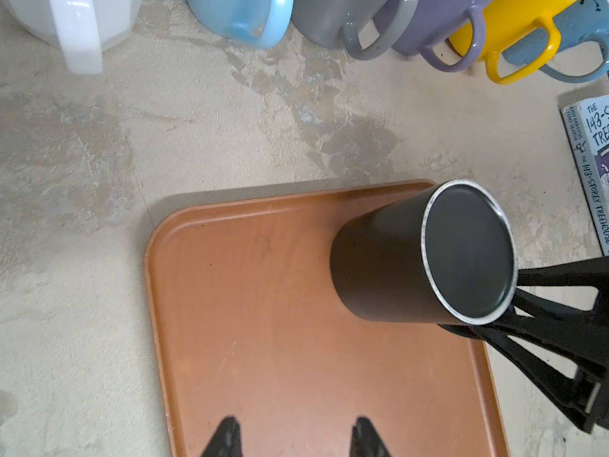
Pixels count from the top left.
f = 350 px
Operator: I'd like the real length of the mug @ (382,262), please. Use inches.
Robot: ~4.8 inches.
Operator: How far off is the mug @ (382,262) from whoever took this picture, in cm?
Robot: ~21.9 centimetres.
